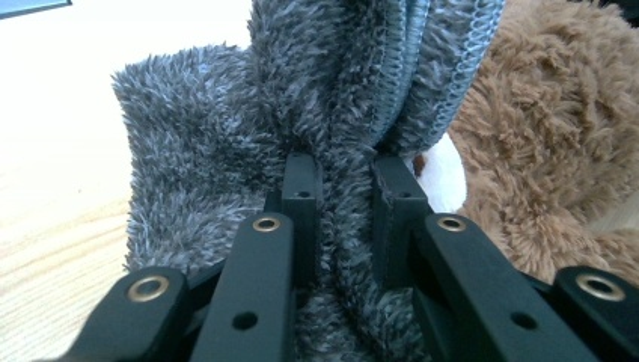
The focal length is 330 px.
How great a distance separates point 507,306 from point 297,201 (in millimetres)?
48

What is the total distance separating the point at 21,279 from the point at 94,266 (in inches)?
1.40

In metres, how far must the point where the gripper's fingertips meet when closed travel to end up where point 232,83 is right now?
0.050

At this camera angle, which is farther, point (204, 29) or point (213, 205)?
point (204, 29)

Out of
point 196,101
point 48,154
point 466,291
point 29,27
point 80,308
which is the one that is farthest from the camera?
point 29,27

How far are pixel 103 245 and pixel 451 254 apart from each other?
0.199m

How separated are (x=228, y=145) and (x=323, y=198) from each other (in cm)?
4.2

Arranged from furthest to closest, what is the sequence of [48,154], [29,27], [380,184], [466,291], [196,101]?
[29,27] → [48,154] → [196,101] → [380,184] → [466,291]

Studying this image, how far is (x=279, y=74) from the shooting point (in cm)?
9.9

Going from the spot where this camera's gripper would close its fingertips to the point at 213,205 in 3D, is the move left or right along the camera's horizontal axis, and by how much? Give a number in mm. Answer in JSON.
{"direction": "left", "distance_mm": 43}

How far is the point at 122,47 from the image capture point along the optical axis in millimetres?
297

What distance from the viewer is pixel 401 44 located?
0.085 m

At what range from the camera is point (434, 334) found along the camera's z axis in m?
0.066

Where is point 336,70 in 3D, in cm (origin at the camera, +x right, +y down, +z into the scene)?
(0.5, -3.4, 9.9)

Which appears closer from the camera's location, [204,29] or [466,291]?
[466,291]

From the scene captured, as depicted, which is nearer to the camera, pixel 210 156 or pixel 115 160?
pixel 210 156

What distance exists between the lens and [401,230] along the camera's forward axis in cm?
8.2

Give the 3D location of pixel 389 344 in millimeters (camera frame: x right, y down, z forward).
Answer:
(18, 41, 82)

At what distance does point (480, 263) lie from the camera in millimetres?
63

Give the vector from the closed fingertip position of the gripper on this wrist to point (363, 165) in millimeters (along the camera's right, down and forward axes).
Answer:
(9, 0, -8)

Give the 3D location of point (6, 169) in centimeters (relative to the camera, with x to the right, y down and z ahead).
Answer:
(-20.8, -0.8, 21.5)

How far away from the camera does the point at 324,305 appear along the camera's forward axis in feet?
0.308

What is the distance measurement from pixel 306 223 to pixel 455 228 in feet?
0.115

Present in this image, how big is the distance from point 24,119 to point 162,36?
5.28 inches

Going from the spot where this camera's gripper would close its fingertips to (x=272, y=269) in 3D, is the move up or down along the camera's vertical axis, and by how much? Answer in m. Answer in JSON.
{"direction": "down", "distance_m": 0.021}

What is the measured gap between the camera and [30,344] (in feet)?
0.523

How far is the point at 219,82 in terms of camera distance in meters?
0.121
